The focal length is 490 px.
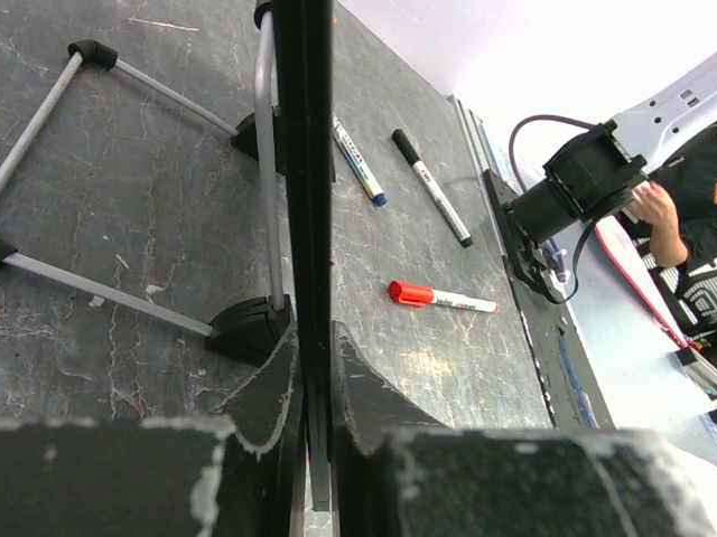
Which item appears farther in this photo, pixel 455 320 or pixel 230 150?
pixel 455 320

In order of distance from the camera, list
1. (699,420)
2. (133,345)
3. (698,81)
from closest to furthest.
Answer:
(133,345)
(698,81)
(699,420)

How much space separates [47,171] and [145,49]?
0.136m

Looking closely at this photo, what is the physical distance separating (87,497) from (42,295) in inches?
6.56

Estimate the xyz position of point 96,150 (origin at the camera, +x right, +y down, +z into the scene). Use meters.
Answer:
(-0.126, -0.057, 0.225)

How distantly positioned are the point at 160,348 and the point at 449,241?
12.75 inches

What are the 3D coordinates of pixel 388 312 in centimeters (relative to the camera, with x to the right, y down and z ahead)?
(1.9, 2.9, 32.3)

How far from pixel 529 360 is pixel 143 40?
1.287 ft

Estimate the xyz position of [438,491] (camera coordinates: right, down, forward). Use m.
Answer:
(0.006, 0.016, 0.036)

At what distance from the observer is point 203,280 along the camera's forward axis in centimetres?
22.8

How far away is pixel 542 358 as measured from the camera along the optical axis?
461 millimetres

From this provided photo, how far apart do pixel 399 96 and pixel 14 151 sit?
0.488 m

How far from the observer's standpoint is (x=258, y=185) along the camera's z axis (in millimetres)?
301

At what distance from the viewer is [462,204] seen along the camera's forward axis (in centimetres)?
54.6

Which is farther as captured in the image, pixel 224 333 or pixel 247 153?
pixel 247 153

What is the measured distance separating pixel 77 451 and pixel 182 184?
237 mm

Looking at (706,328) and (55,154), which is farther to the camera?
(706,328)

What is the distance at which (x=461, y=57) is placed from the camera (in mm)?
763

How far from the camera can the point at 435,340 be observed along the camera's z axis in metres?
0.345

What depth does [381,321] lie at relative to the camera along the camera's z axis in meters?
0.312

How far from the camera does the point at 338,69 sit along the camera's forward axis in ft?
1.690

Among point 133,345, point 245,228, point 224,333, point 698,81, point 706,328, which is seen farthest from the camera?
point 706,328

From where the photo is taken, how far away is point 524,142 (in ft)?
2.949
